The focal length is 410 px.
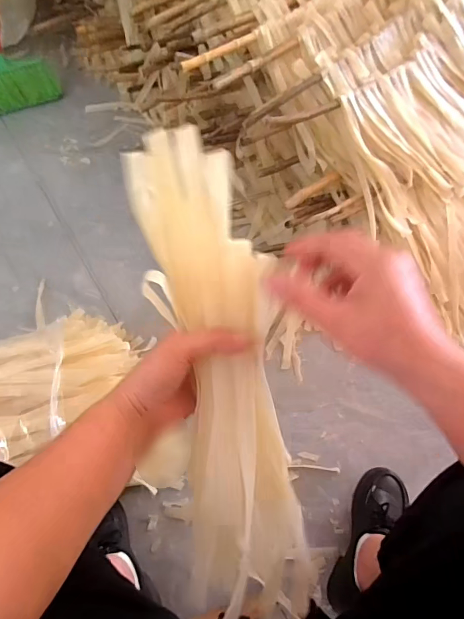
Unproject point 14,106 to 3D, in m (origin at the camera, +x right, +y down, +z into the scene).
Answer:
(-0.613, -0.556, 1.226)

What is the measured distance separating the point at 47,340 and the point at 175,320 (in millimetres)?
432

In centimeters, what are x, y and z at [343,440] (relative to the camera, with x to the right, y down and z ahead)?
(21.6, 25.7, 77.6)

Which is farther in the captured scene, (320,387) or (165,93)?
(165,93)

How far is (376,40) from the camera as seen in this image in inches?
36.69

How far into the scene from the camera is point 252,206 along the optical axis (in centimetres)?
104.9

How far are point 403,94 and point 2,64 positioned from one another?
102.3 centimetres

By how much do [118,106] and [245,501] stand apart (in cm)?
125.0

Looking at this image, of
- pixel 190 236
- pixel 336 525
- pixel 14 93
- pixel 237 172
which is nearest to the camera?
pixel 190 236

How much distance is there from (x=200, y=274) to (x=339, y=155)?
67.8 cm

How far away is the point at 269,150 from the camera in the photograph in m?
1.015

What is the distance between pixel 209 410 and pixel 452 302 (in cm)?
73.7

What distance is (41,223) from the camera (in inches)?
40.58

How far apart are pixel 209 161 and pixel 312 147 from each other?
2.099 feet

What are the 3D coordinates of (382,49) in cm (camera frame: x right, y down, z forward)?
(30.7, -52.2, 93.4)

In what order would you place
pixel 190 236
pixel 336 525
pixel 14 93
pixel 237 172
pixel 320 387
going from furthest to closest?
pixel 14 93 > pixel 237 172 > pixel 320 387 > pixel 336 525 > pixel 190 236

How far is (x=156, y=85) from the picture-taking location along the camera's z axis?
119.6 cm

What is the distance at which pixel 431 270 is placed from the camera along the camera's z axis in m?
0.892

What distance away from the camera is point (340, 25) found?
0.928 meters

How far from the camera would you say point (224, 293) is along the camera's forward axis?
1.132 feet

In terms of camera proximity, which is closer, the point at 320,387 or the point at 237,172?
the point at 320,387

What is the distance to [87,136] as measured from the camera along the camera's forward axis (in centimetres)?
120.4

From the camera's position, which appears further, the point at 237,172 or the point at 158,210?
the point at 237,172
